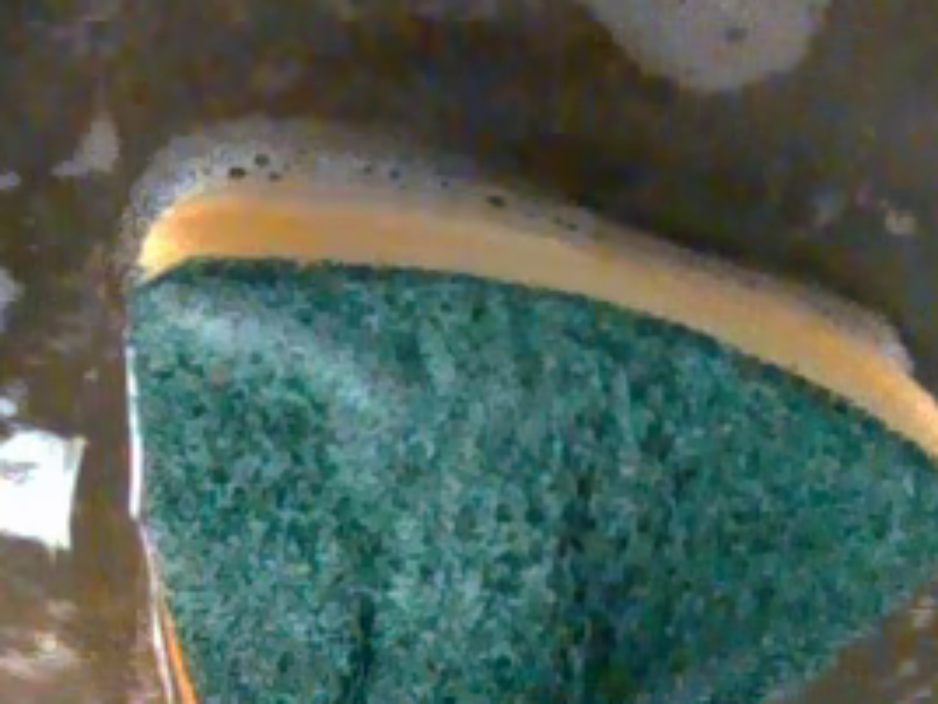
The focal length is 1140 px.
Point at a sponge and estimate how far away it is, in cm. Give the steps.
Location: (554, 478)
Endpoints: (162, 590), (911, 590)
Size in the image = 911 − 162 = 749 px
Actual size ≈ 5.3 cm
Distance = focal length × actual size / size in the image = 1140 × 5.3 / 749 = 8.1 cm
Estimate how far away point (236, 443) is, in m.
0.076
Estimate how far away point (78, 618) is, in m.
0.096
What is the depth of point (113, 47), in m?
0.085
